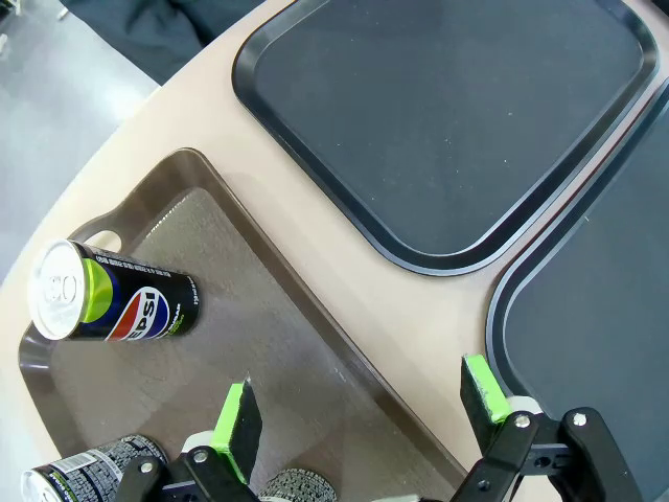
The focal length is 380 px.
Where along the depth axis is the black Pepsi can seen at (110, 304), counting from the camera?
~6.5in
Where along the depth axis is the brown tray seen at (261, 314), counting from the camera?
~9.9in
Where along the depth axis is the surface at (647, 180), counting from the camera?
~8.4in
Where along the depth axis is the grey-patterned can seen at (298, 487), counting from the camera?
~8.8in
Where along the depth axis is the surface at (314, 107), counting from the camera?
~10.5in
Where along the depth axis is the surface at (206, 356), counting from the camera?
~10.1in
